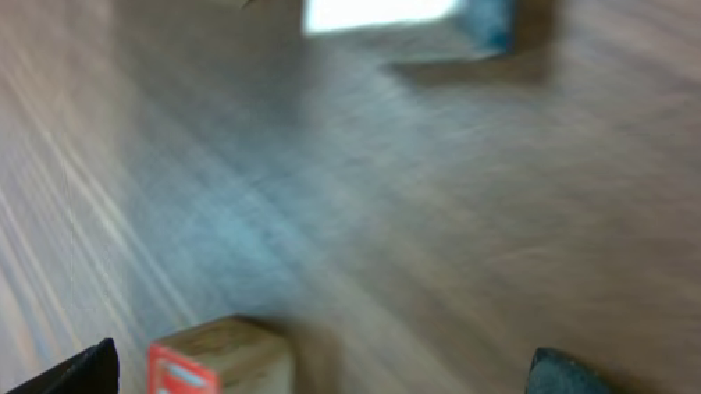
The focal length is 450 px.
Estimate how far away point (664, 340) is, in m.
0.08
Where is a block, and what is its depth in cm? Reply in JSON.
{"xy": [221, 365], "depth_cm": 11.7}
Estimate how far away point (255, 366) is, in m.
0.12
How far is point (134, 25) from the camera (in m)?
0.17
